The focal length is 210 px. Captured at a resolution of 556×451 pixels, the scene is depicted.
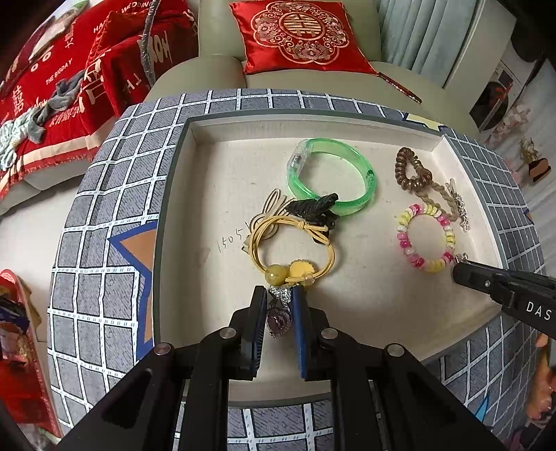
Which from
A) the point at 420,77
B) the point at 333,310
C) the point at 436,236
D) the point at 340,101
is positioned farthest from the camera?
the point at 420,77

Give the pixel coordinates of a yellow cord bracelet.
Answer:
(292, 246)

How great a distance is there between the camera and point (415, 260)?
144mm

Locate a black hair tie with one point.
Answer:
(316, 208)

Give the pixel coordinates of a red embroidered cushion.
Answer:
(299, 35)

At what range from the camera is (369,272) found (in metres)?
0.14

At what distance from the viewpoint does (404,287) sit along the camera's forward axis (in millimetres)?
139

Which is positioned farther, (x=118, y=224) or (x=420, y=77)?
(x=420, y=77)

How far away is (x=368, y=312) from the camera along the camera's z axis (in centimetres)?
13.1

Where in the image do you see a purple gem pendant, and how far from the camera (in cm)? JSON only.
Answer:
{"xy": [278, 317], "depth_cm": 12.3}

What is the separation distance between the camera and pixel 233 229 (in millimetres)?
150

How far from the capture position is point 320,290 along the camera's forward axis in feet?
0.45

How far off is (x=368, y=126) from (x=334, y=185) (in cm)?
8.3

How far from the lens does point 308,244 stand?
14.9 centimetres

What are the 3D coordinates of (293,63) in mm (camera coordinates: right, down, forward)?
(35, -488, 457)

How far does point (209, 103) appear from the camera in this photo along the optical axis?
22.3 centimetres

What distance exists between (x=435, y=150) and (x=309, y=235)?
0.711 feet

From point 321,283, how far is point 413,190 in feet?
0.44

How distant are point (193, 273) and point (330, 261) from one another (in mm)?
92

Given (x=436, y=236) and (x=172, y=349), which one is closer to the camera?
(x=172, y=349)

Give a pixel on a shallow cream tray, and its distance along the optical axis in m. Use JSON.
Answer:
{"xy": [181, 215], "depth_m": 0.144}

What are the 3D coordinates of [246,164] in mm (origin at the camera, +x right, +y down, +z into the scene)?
(-29, -62, 176)

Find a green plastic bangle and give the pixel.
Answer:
(330, 173)
